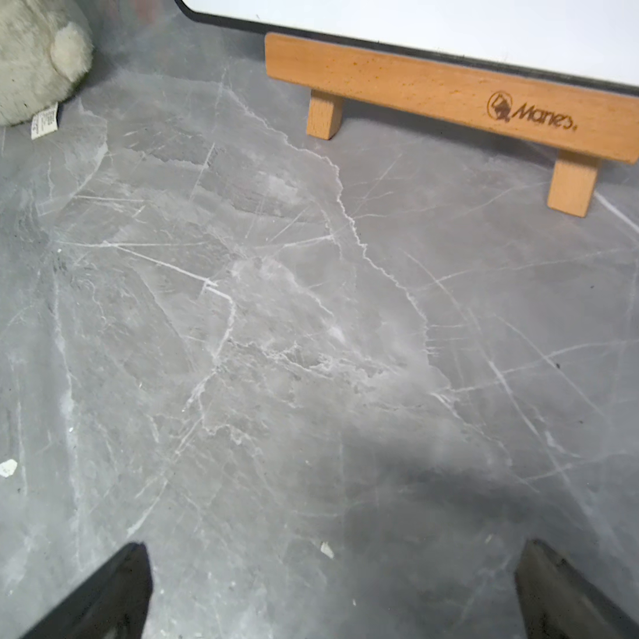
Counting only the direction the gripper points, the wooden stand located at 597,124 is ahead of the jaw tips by 4.3in.
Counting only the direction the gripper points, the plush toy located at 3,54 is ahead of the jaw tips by 11.6in.
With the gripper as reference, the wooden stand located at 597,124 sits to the right.
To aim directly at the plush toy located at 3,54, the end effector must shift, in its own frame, up.
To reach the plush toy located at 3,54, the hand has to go left.
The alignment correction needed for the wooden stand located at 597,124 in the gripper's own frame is 4.2in to the right and 3.5in up.
